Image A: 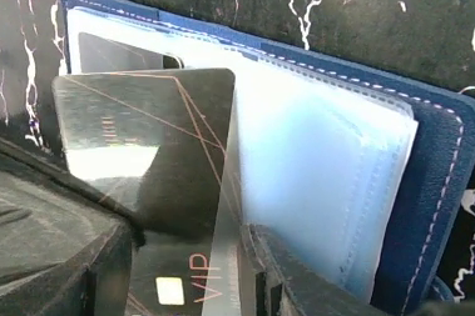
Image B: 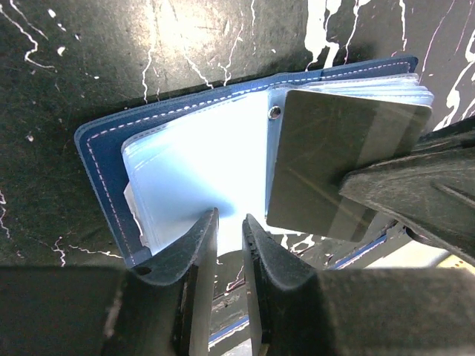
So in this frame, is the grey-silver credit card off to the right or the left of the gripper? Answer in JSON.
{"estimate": "right"}
